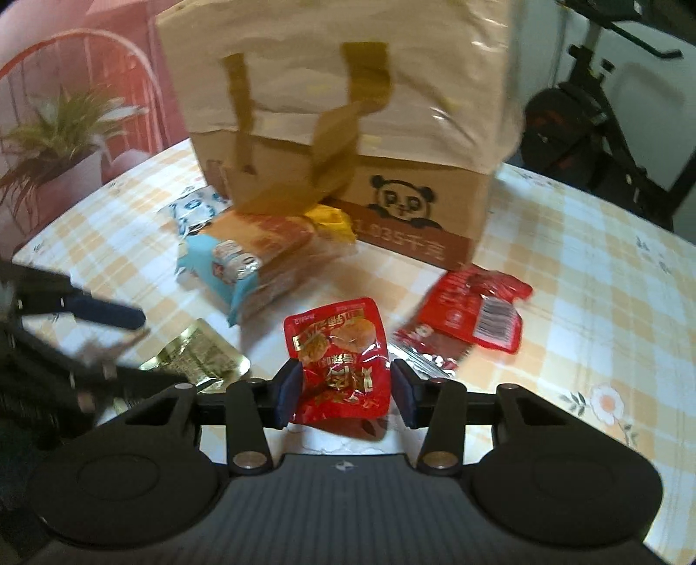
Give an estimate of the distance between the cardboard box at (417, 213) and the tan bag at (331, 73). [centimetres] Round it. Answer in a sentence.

distance from the cardboard box at (417, 213) to the tan bag at (331, 73) is roughly 11 cm

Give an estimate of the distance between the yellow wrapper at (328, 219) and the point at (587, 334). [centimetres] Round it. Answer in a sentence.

distance from the yellow wrapper at (328, 219) to the point at (587, 334) is roughly 21 cm

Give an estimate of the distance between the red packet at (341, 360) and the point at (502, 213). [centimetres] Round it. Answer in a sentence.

distance from the red packet at (341, 360) to the point at (502, 213) is roughly 24 cm

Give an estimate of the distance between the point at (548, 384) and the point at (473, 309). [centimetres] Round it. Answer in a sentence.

distance from the point at (548, 384) to the point at (473, 309) is roughly 7 cm

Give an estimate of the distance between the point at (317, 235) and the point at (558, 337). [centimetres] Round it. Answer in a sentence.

distance from the point at (317, 235) to the point at (558, 337) is roughly 18 cm

